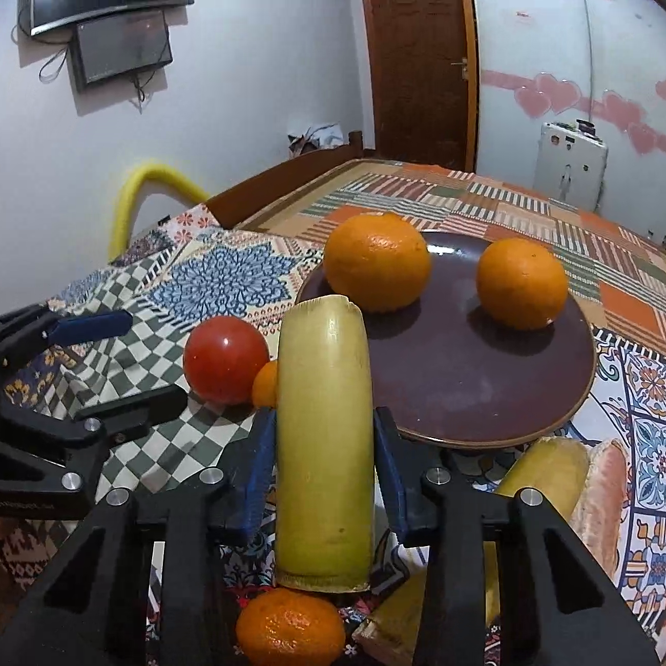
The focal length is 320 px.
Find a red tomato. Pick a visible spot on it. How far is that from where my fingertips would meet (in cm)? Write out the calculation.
Where the fingertips would meet: pixel (322, 427), depth ≈ 12.9 cm
Red tomato: pixel (225, 358), depth ≈ 14.9 cm
Forward = object depth - fingertip depth = 14.9 - 12.9 = 2.0 cm
Right of the fingertips ≈ -4.7 cm
Down from the fingertips ≈ -2.8 cm
Total distance = √(forward² + right² + down²) = √(2.0² + (-4.7)² + (-2.8)²) = 5.8 cm
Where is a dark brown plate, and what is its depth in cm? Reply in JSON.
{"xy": [483, 389], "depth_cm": 15.1}
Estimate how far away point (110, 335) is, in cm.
17.2
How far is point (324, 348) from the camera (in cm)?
11.0
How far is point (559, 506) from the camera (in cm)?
7.8
